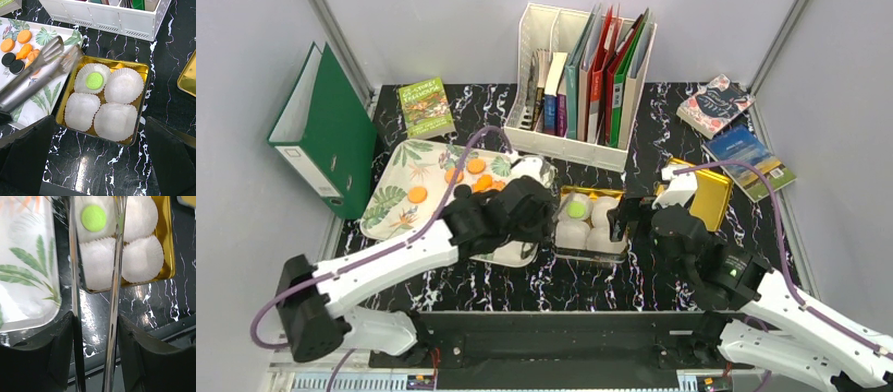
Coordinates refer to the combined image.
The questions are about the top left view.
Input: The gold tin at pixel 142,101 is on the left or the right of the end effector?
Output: Right.
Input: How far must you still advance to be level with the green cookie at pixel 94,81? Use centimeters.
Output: About 20.5 centimeters.
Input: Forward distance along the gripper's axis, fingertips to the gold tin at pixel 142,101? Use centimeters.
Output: About 11.7 centimeters.
